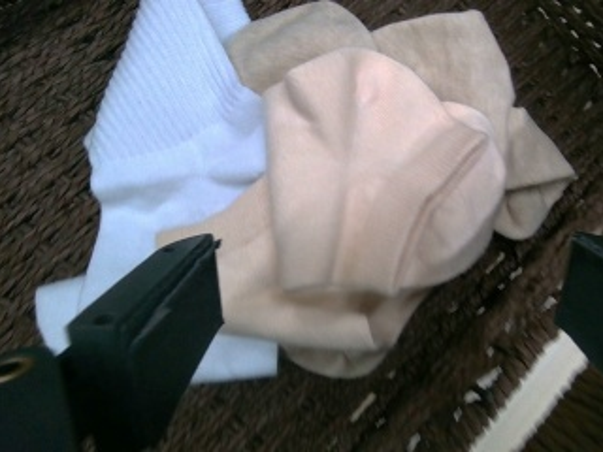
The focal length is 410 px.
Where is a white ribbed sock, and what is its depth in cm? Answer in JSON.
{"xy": [174, 142], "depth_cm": 16.6}
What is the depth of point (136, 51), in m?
0.159
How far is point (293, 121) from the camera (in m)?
0.169
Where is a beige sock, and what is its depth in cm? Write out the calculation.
Pixel: (360, 225)
Edge pixels: (254, 334), (432, 93)
Apparent span = sqrt((432 - 254)^2 + (334 - 93)^2) = 300 px
Real span: about 12.1 cm
Distance = focal length * real span / apparent span = 410 * 12.1 / 300 = 16.5 cm
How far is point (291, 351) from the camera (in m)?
0.175
